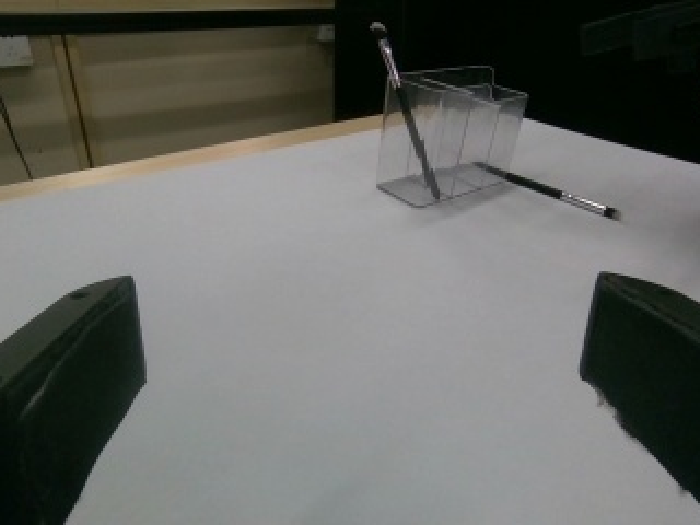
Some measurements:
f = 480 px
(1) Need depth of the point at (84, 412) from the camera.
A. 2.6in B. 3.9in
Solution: A.
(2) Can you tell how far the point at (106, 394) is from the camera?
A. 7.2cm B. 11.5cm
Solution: A.
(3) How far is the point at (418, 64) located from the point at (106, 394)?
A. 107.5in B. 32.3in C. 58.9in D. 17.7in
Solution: C.
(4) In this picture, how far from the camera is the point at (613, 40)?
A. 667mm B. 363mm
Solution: B.
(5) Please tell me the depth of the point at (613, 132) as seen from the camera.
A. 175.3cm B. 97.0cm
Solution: B.
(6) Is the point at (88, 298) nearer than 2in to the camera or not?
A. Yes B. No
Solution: B.
